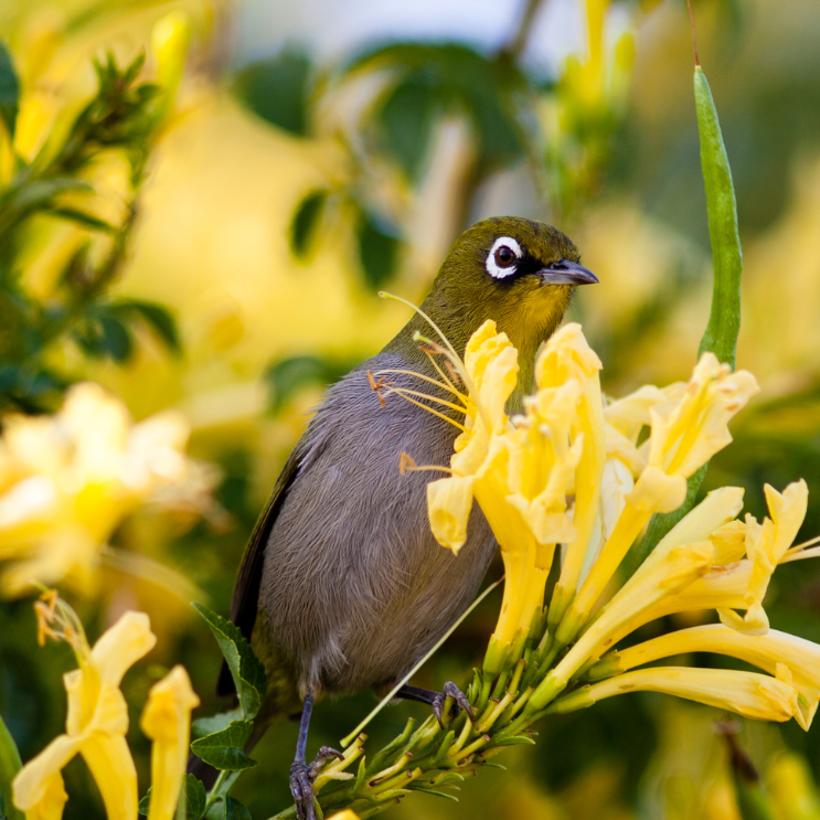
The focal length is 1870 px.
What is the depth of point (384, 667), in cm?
40.5
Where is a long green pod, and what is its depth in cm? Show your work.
Location: (723, 280)
Edge pixels: (637, 566), (701, 66)
Span in the image = sqrt((701 - 637)^2 + (566 - 66)^2) = 504 px
Actual span ≈ 8.0 cm
Depth = focal length * actual span / span in the image = 1870 * 8.0 / 504 = 29.7 cm
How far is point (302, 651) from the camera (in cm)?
40.0
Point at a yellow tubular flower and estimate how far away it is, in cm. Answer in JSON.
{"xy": [790, 658], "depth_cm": 29.5}
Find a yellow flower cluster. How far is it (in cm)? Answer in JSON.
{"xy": [609, 511], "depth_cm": 31.3}
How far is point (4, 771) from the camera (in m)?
0.28
